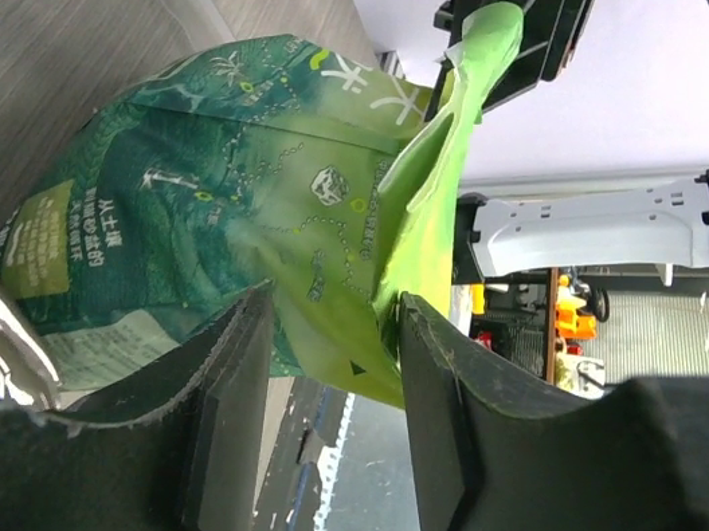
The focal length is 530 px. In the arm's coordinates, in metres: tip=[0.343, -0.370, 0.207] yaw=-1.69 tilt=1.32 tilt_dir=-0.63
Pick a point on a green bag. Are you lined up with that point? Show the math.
Green bag: pixel (270, 158)
Going straight down, the gripper lands at: (126, 297)
Gap right in the image ≈ 0.019 m
Gap up in the image ≈ 0.050 m
Image right, in the arm's axes = (cos(yaw), sin(yaw)) = (cos(-1.69), sin(-1.69)) = (-0.119, -0.993)
Image up, in the arm's axes = (-sin(yaw), cos(yaw)) = (0.993, -0.119)
Move = gap right * image right + gap up * image up = 0.019 * (-0.119, -0.993) + 0.050 * (0.993, -0.119) = (0.047, -0.025) m
New position = tip + move = (0.343, -0.370) + (0.047, -0.025) = (0.390, -0.395) m
Length of the move = sqrt(0.047^2 + (-0.025)^2) = 0.053 m
Lined up (within 0.02 m)? 0.053 >= 0.02, so no
